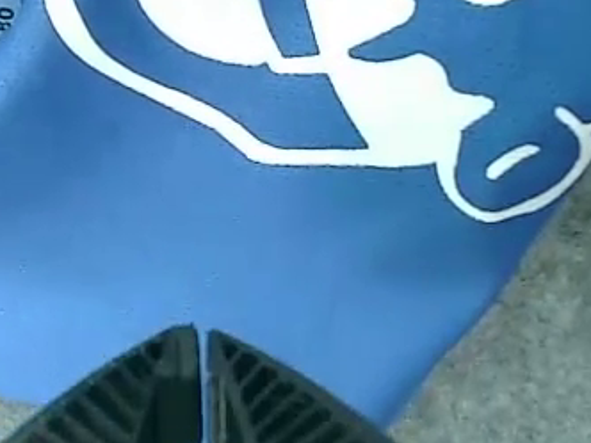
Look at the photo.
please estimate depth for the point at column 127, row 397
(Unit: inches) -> 4.5 inches.
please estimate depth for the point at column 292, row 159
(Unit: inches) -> 6.5 inches.
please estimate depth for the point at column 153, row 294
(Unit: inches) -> 7.3 inches.
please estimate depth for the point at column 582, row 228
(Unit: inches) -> 8.4 inches.
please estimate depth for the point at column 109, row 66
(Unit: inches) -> 6.0 inches.
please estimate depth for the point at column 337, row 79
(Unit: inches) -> 6.1 inches.
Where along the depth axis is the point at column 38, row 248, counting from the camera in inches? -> 7.2 inches.
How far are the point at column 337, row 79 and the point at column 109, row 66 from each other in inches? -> 1.7 inches.
